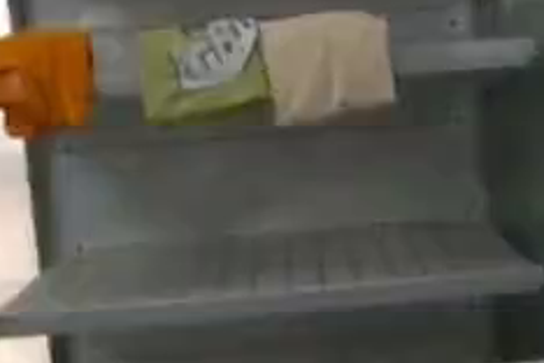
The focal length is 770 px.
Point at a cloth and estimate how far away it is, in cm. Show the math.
Position in the image: (324, 47)
Opposite edges: (271, 74), (389, 58)
Span in pixels = √((389 − 271)² + (74 − 58)²) = 119 px
Physical span ≈ 18.0 cm
Distance = focal length × physical span ÷ span in pixels = 770 × 18.0 ÷ 119 = 116.5 cm
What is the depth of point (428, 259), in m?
1.353
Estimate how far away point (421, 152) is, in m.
1.585
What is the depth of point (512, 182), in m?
1.444
